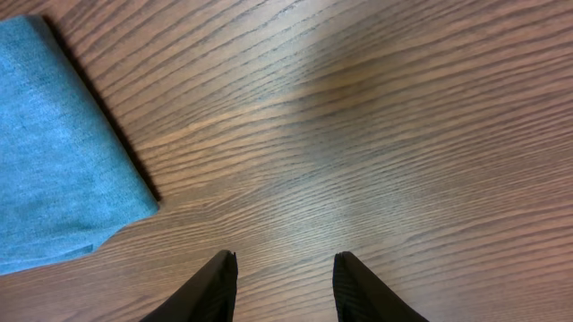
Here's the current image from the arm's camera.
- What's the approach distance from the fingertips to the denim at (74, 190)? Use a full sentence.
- Measured along the approach axis, the fingertips are short of the denim at (74, 190) by 0.160 m.
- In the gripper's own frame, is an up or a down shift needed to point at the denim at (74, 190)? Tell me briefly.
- It's down.
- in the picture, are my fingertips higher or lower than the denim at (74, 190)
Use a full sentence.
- In the picture, the fingertips appear lower than the denim at (74, 190).
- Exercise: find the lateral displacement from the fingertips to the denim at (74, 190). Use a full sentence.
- Compared with the fingertips, the denim at (74, 190) sits off to the side by 0.197 m left.
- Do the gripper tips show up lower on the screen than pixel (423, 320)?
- No.
